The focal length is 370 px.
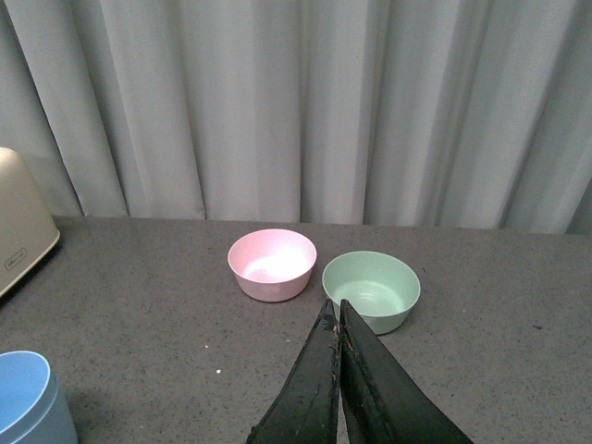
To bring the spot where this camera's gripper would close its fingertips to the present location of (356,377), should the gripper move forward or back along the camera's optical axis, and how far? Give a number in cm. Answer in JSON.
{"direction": "back", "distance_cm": 2.6}

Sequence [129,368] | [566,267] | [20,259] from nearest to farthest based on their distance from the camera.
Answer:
[129,368] → [20,259] → [566,267]

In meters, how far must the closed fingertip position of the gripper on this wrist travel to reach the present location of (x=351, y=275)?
0.42

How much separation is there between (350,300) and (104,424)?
30.8 centimetres

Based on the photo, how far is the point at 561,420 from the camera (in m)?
0.35

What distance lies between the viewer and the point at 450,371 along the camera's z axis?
400 millimetres

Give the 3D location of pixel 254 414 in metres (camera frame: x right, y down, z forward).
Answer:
(-0.041, 0.184, 0.358)

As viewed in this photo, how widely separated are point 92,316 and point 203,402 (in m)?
0.20

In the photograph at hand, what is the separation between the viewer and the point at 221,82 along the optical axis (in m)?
0.55

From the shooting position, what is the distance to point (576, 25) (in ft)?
1.66

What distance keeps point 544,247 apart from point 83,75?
77.1cm

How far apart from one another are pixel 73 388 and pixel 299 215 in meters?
0.43

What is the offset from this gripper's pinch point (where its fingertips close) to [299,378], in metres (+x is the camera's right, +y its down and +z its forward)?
(-0.007, 0.007, -0.030)

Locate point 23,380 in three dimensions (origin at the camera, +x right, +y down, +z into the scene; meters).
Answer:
(-0.231, 0.131, 0.309)

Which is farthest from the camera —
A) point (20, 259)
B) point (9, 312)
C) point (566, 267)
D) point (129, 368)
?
point (566, 267)

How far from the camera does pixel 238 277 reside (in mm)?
479

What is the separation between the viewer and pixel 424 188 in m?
0.63

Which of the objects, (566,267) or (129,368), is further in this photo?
(566,267)

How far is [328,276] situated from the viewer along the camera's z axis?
1.598 feet

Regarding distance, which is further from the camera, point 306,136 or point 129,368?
point 306,136

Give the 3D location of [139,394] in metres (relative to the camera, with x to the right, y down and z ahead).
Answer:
(-0.162, 0.173, 0.376)

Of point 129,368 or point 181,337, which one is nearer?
point 129,368

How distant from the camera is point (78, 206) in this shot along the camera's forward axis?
0.68m

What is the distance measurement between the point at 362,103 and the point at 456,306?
0.32m

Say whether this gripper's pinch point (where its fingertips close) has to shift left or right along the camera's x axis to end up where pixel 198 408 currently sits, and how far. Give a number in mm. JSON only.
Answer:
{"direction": "left", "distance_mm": 105}

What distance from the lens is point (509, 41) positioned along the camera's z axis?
52.5 centimetres

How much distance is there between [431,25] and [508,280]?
0.38 meters
